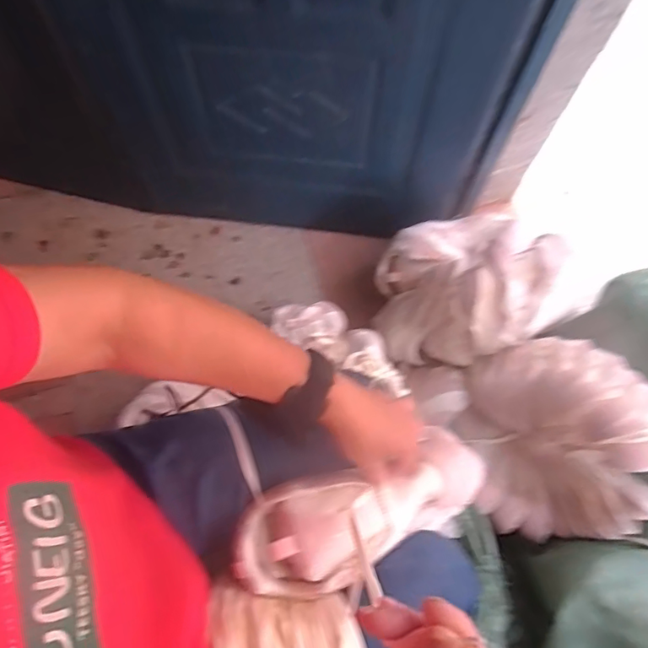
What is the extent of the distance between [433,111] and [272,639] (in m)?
0.739

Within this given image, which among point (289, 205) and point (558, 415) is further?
point (289, 205)

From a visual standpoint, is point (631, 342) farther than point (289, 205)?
No

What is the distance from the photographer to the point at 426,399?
898mm

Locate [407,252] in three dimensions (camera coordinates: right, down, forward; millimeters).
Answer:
(152, -129, 931)

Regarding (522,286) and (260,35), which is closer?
(260,35)

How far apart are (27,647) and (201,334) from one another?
0.657ft

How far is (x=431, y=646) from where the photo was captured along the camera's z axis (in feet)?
0.831

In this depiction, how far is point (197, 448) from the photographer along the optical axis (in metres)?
0.507

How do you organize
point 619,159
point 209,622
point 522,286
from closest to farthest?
point 209,622
point 522,286
point 619,159

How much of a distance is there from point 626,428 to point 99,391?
0.976 metres

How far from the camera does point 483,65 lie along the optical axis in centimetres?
72.9

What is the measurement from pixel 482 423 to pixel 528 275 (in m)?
0.254

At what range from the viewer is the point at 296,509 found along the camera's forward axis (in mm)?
480

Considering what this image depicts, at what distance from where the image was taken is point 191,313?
0.368 m

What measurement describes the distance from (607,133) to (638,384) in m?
0.736

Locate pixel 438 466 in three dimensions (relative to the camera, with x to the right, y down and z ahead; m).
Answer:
(0.115, 0.143, 0.515)

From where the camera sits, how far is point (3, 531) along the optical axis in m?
0.253

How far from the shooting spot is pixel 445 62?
0.729 metres

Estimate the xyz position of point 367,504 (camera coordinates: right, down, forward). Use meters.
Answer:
(0.041, 0.170, 0.484)

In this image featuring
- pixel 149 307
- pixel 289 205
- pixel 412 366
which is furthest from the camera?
pixel 289 205

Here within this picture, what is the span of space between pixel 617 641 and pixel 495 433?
30.8 centimetres

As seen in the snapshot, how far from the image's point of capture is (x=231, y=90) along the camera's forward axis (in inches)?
32.02
